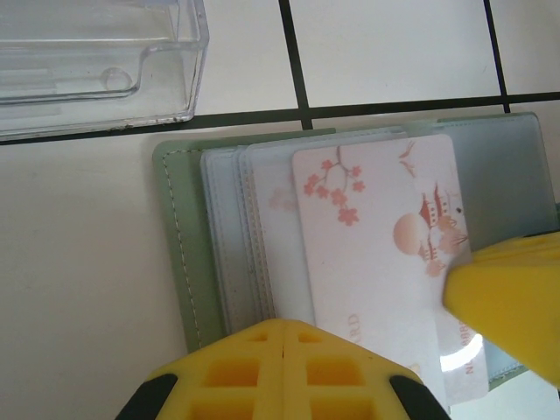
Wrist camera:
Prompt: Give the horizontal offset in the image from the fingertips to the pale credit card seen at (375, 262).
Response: Right by 1.1 in.

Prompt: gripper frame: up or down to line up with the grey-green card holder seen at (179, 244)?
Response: Up.

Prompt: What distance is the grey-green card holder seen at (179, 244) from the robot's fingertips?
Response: 1.5 in.

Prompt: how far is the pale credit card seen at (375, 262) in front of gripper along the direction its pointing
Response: 0.7 in.

